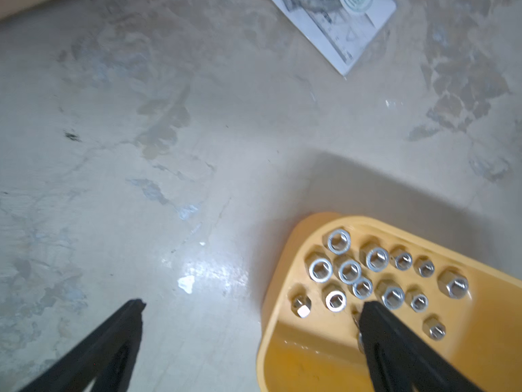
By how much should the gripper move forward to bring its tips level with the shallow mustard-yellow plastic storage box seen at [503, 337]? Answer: Approx. 7.3 centimetres.
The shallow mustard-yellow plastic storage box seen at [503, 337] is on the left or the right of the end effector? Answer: Right.
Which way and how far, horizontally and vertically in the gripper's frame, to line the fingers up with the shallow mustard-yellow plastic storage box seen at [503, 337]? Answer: Right: 24.5 centimetres and down: 14.1 centimetres.
